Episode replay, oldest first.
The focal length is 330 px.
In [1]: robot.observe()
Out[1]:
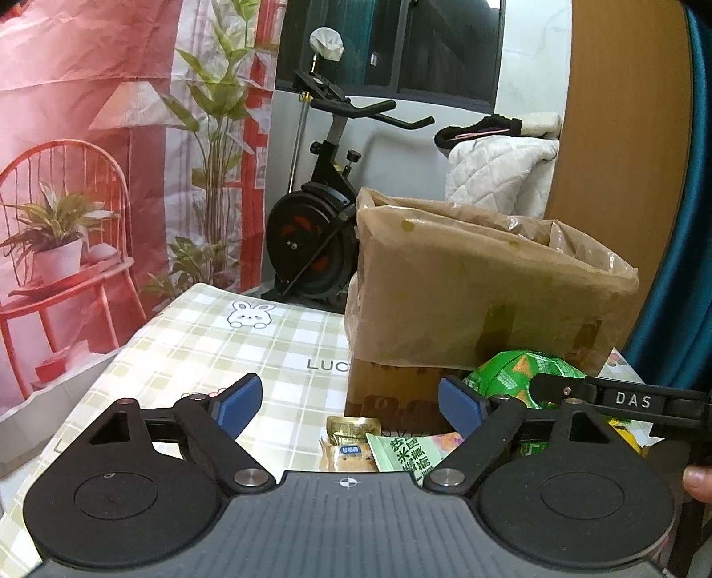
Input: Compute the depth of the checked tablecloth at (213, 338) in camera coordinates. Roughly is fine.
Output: 45cm
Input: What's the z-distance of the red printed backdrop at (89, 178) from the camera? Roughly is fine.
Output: 56cm
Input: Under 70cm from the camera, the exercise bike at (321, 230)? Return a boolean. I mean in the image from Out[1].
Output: False
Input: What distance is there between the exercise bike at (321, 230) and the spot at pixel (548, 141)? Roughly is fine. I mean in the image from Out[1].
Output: 88cm
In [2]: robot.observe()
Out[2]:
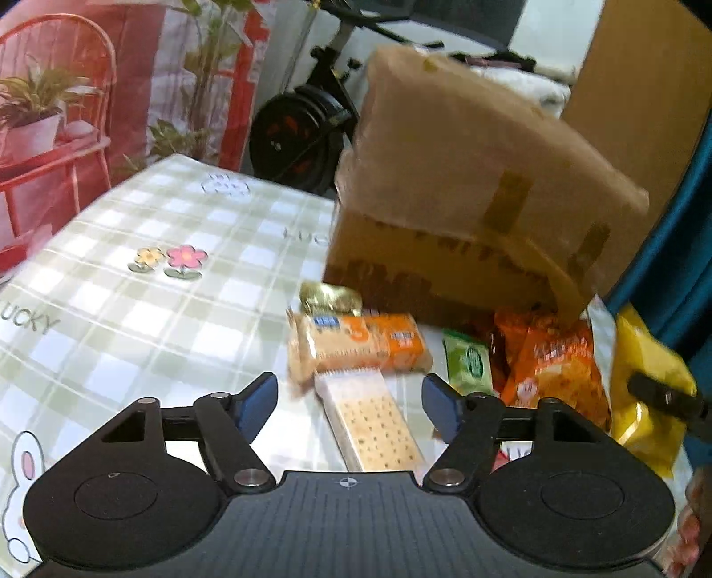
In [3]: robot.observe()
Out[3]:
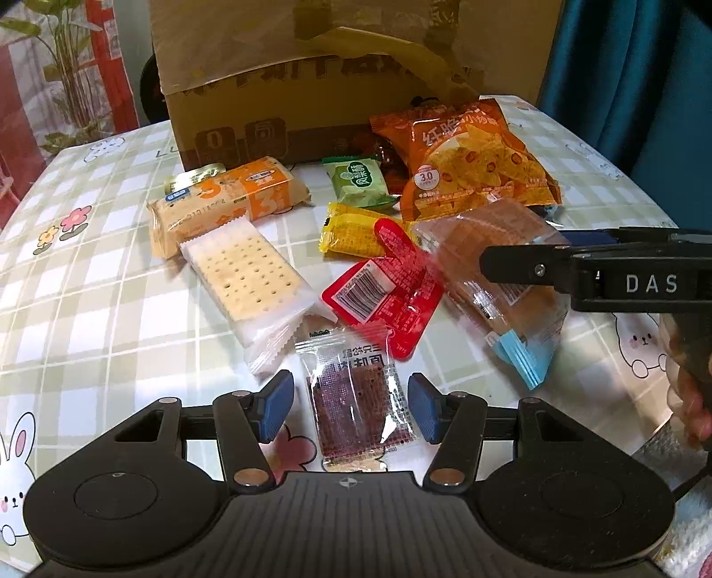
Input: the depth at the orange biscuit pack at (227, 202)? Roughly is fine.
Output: 21cm
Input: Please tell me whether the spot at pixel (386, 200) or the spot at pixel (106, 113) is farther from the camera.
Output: The spot at pixel (106, 113)
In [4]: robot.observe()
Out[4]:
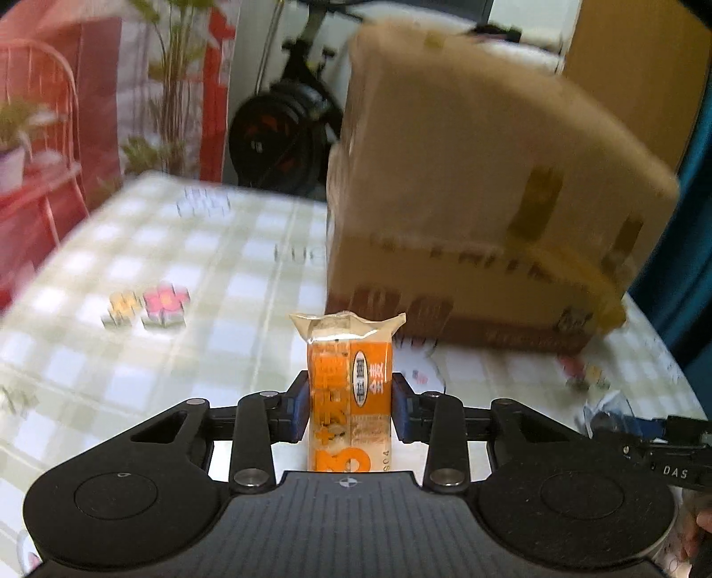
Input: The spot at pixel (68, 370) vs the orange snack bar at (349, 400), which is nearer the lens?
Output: The orange snack bar at (349, 400)
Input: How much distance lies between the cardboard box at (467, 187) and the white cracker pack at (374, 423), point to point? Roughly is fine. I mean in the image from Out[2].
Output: 19cm
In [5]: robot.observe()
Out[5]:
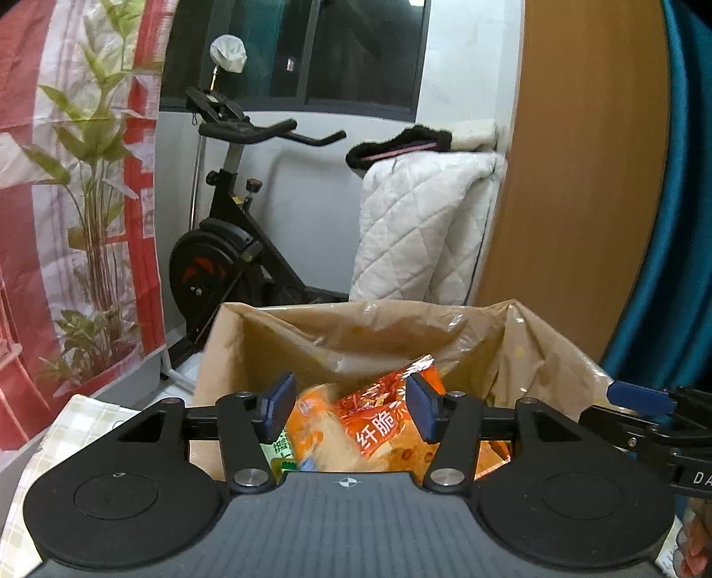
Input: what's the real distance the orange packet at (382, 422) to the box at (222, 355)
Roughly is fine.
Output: 13cm
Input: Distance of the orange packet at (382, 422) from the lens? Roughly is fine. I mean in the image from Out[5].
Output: 25cm
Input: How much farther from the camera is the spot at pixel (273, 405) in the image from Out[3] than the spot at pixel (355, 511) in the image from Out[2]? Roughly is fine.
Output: 6cm
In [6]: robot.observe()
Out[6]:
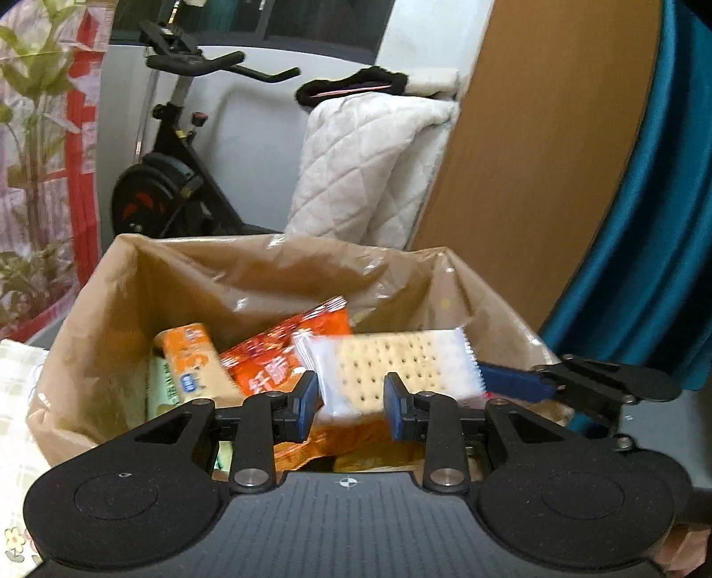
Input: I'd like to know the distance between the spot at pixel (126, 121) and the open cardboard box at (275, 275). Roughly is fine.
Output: 128cm
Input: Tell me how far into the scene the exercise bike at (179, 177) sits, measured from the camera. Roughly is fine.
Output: 89cm
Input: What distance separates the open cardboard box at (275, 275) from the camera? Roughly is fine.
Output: 28cm
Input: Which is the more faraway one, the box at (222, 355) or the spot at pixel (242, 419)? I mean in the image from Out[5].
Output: The box at (222, 355)
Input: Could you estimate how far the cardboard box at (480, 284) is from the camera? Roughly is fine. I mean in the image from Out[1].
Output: 26cm
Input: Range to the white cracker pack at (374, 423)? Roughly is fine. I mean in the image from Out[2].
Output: 21cm
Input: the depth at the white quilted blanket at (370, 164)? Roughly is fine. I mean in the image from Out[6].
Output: 62cm
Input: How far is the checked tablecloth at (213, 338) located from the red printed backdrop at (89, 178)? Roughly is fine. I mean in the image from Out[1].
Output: 55cm
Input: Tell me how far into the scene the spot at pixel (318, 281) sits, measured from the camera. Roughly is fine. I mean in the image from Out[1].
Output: 142cm
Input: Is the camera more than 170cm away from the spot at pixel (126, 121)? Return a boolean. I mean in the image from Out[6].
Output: False
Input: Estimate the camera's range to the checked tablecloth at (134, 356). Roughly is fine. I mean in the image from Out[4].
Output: 21cm
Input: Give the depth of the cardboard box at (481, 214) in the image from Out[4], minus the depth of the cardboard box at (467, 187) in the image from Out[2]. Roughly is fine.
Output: -4cm
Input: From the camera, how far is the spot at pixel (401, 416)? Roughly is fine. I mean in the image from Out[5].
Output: 24cm
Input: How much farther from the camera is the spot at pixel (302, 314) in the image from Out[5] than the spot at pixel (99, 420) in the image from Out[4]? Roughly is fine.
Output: 12cm
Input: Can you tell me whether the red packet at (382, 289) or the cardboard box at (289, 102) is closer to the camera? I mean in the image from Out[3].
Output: The red packet
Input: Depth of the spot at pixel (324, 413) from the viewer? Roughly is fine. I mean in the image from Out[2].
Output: 23cm
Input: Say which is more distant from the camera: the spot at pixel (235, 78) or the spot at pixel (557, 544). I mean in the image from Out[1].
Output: The spot at pixel (235, 78)
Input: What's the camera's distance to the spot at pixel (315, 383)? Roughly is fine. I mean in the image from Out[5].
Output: 30cm
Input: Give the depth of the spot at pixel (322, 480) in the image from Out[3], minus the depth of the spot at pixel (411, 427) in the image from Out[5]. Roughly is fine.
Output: -17cm
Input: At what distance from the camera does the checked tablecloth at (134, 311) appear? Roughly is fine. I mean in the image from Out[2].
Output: 24cm
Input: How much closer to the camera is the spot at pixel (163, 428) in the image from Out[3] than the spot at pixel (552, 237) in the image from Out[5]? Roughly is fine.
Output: 42cm
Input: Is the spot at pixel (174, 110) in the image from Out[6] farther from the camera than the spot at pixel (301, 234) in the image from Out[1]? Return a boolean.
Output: False
